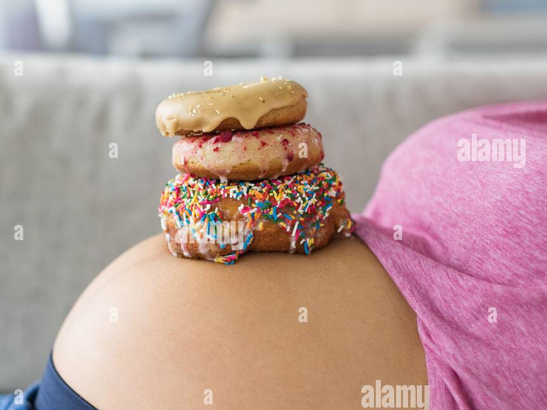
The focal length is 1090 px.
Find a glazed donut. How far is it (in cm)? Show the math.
Position in the image: (253, 215)
Edges: (162, 221), (345, 208)
Size in pixels = sqrt((345 - 162)^2 + (221 - 208)^2) = 183 px
Actual size: about 10.5 cm
Depth = focal length * actual size / size in pixels = 1090 * 10.5 / 183 = 62.5 cm
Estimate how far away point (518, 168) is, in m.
0.605
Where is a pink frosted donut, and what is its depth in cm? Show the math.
Position in the image: (249, 153)
Edges: (172, 160), (321, 146)
Size in pixels = sqrt((321 - 172)^2 + (160 - 146)^2) = 150 px
Actual size: about 8.5 cm
Depth = focal length * actual size / size in pixels = 1090 * 8.5 / 150 = 61.8 cm
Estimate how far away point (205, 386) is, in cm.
58.8
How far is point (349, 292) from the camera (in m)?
0.613
